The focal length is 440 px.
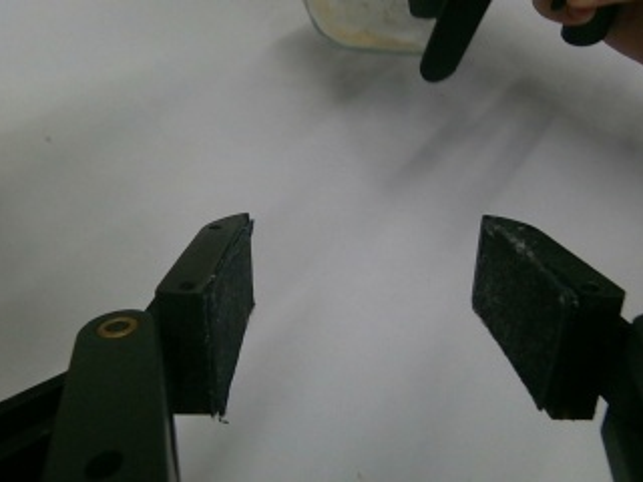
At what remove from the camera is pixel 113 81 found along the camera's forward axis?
196 mm

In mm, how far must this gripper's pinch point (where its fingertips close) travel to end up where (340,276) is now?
75

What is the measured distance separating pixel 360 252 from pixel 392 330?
0.120 ft

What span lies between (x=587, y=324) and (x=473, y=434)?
4.62 inches

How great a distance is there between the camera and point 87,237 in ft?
0.532

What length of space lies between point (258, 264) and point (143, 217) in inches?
1.91

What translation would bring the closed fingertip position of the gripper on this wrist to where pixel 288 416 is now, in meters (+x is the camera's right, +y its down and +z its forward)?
(-0.022, 0.060, 0.042)

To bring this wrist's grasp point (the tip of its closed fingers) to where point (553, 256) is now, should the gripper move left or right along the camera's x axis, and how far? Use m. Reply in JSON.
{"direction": "right", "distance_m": 0.035}

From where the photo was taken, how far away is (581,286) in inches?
2.89

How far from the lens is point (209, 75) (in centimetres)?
21.4

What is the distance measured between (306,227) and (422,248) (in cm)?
5.6

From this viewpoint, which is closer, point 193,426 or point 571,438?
point 193,426

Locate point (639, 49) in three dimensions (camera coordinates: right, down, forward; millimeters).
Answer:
(168, -101, 228)

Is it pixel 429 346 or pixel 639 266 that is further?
pixel 639 266

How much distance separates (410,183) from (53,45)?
0.178m

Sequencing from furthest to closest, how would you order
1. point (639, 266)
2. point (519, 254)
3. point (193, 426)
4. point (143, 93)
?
point (639, 266), point (143, 93), point (193, 426), point (519, 254)

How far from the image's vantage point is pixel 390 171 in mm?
219

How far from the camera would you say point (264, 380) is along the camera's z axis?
6.18 inches

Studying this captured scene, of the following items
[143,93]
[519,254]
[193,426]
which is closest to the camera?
[519,254]

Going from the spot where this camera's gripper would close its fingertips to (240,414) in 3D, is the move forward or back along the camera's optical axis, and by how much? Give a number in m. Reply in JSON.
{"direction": "forward", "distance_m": 0.038}

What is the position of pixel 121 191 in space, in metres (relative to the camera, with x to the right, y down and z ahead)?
(-0.080, -0.020, 0.174)

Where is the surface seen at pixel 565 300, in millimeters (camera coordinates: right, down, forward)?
(41, 10, 73)

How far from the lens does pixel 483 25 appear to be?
11.90 inches

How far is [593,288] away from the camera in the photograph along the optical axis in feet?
0.241

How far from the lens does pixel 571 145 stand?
0.888 ft

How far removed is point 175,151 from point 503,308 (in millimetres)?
150

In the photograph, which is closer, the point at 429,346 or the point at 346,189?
the point at 429,346
